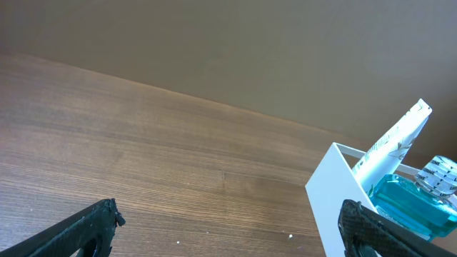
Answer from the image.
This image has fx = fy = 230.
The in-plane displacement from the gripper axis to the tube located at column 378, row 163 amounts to 19.4 centimetres right and 9.9 centimetres down.
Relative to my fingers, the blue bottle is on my right.
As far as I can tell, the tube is 29.6 centimetres from the camera.
